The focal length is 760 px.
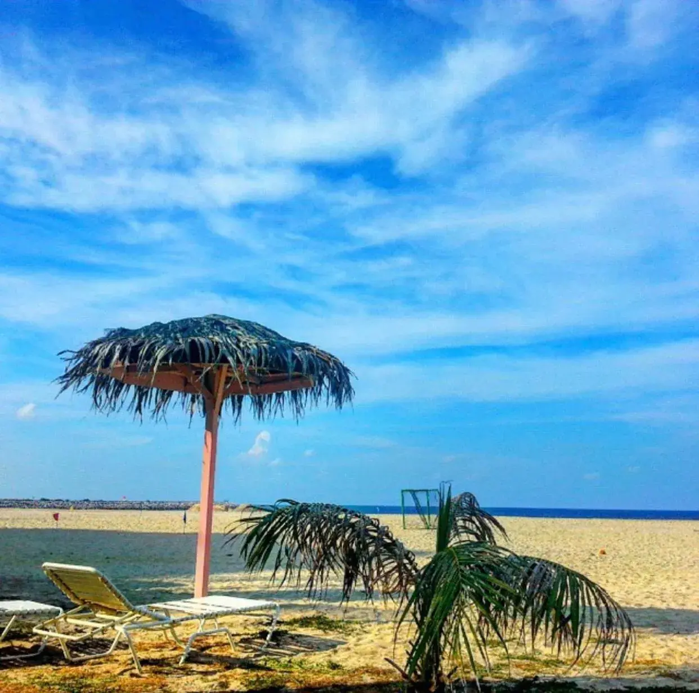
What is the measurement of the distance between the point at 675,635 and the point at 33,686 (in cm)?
521

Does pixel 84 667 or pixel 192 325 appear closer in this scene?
pixel 84 667

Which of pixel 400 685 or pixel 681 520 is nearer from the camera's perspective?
pixel 400 685

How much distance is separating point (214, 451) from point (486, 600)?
13.8ft

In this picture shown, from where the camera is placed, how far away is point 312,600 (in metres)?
8.38

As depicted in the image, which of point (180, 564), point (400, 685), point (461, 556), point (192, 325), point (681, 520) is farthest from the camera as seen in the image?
point (681, 520)

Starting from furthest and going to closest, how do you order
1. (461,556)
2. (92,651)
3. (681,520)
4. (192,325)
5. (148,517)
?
1. (681,520)
2. (148,517)
3. (192,325)
4. (92,651)
5. (461,556)

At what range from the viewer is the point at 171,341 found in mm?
6551

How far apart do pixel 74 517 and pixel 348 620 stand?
29.3 meters

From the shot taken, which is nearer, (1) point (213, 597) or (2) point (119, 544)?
(1) point (213, 597)

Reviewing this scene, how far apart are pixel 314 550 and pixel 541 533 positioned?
21.3 meters

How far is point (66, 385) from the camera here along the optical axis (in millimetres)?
7414

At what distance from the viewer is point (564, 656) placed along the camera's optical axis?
5.68m

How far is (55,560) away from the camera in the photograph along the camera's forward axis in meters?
12.7

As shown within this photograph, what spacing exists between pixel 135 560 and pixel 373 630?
25.5 feet

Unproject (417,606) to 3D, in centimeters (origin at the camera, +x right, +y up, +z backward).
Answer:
(36, -136, -398)

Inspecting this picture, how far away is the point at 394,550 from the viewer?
15.1ft

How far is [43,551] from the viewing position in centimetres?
1438

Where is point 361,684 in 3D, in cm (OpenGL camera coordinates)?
(8, -210, -473)

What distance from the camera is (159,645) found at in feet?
19.0

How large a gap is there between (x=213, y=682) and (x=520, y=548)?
13.8 m

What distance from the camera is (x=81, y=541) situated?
56.9 ft

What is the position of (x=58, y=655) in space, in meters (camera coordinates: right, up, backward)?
(-2.08, -2.21, -5.44)
